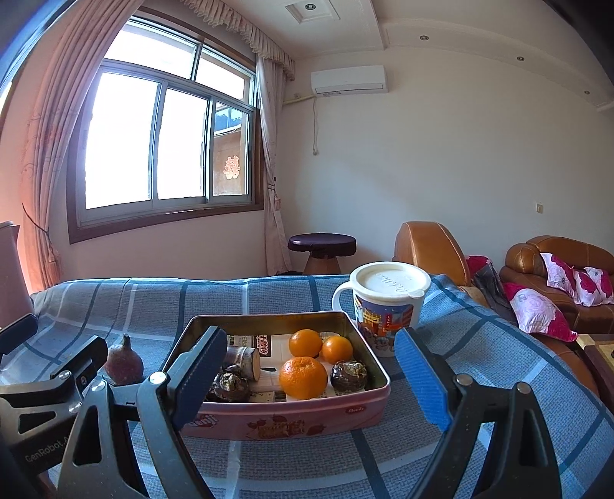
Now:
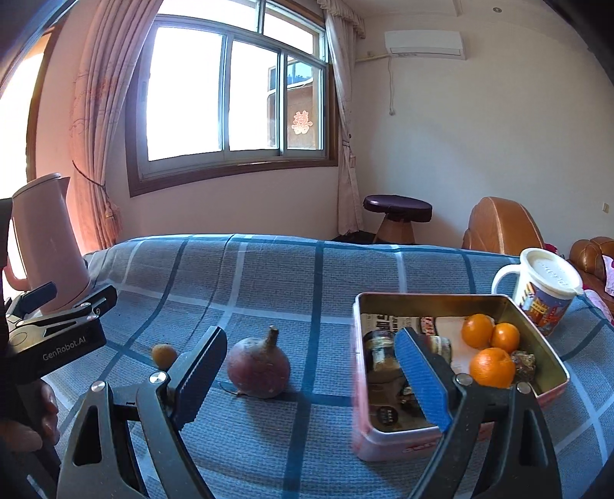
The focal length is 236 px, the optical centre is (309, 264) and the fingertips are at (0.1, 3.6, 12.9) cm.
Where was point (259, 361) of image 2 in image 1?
[116, 356]
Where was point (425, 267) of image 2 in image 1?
[268, 294]
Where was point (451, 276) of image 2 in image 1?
[294, 300]
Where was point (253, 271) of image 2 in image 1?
[139, 305]
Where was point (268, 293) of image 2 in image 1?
[148, 321]
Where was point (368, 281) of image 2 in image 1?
[217, 309]
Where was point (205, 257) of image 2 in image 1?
[111, 295]
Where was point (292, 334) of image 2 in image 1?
[159, 349]
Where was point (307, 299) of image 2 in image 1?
[173, 325]
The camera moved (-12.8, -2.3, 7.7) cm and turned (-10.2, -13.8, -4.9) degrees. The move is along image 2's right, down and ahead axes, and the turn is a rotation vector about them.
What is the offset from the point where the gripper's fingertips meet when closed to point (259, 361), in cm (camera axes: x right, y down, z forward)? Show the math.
Same point in image 1: (116, 356)
Lens distortion: too large to triangulate
Estimated depth ≈ 15.8 cm
Right of the camera ≈ -3.6 cm
Down from the camera ≈ 7.0 cm
Offset = (right, down, depth) - fingertips = (-3.6, 7.0, 15.8) - (0.1, 3.6, 12.9) = (-3.7, 3.4, 2.9) cm
Would the fingertips close on that exact spot? no
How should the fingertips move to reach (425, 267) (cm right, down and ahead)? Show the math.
Same point in image 1: (268, 294)
Lens distortion: too large to triangulate
Estimated depth ≈ 27.9 cm
Right of the camera ≈ 15.0 cm
Down from the camera ≈ 0.4 cm
Offset = (right, down, depth) - fingertips = (15.0, 0.4, 27.9) - (0.1, 3.6, 12.9) = (14.9, -3.2, 15.0) cm
Would the fingertips close on that exact spot? no
